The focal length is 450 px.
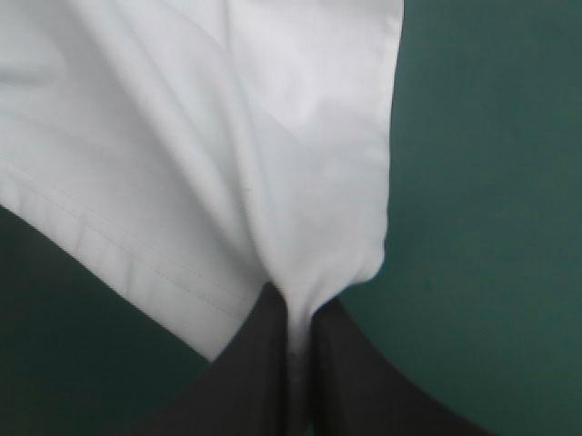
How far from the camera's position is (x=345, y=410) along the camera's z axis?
0.07m

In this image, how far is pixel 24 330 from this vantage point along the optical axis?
0.27 metres

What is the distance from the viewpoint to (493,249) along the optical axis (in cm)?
23.8

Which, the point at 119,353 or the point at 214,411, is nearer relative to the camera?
the point at 214,411

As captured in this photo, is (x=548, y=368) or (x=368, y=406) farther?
(x=548, y=368)

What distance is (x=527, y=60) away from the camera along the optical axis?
231 mm

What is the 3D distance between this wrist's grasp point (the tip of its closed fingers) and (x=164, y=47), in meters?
0.12

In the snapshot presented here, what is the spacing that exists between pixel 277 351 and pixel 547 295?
0.665ft

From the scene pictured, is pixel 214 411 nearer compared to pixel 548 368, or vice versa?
pixel 214 411

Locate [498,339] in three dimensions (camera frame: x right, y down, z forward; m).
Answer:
(0.111, 0.076, 0.241)

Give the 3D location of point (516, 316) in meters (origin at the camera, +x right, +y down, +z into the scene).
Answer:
(0.119, 0.063, 0.239)

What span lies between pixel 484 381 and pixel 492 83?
0.520 feet

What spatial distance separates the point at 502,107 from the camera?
0.23 m

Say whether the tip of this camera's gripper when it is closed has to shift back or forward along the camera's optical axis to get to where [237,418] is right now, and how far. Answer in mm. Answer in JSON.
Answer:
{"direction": "back", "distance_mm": 59}

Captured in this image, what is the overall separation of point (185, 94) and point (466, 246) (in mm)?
163

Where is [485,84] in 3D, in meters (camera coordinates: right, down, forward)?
(0.101, -0.058, 0.234)

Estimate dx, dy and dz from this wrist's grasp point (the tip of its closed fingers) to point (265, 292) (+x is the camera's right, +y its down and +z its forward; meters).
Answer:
(-0.008, -0.009, -0.012)

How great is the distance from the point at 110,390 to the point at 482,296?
21.7cm

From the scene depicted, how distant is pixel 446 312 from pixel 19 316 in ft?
0.81

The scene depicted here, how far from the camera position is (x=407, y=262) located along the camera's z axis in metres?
0.24

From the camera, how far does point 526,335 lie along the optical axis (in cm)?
23.9

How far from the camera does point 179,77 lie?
180 mm

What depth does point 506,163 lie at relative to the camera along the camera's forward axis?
0.23m

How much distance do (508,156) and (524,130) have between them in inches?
0.60

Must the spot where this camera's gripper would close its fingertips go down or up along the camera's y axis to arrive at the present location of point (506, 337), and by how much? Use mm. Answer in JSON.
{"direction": "down", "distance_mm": 43}
